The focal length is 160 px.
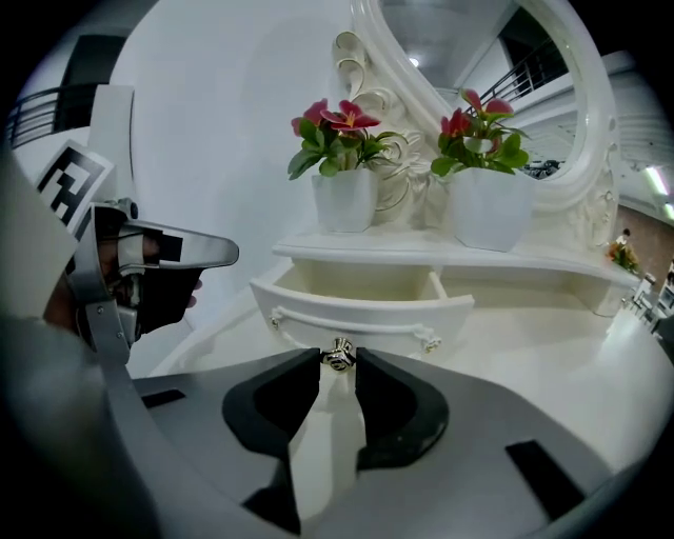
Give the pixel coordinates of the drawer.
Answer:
(358, 306)

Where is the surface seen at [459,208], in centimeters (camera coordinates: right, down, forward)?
(11.3, -5.5, 12.2)

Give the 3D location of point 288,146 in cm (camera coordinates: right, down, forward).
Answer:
(-9.4, -22.9, 25.0)

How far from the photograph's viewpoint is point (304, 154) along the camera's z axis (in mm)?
127

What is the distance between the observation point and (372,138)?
0.137m

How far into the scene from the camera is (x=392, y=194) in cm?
21.1

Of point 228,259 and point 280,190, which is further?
point 280,190

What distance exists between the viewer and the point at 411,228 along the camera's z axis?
0.188 meters

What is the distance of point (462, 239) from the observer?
4.87 inches

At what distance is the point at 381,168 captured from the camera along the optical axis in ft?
0.584

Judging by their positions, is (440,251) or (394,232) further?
(394,232)

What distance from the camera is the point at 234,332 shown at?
18.2 cm

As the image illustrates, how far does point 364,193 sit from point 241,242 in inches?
13.92

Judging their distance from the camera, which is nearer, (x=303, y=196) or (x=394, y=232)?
(x=394, y=232)

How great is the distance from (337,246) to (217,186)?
0.395m

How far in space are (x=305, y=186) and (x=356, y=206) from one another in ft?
0.541

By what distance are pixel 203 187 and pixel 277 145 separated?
0.843ft

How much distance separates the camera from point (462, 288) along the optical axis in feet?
0.668

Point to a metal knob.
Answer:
(338, 358)
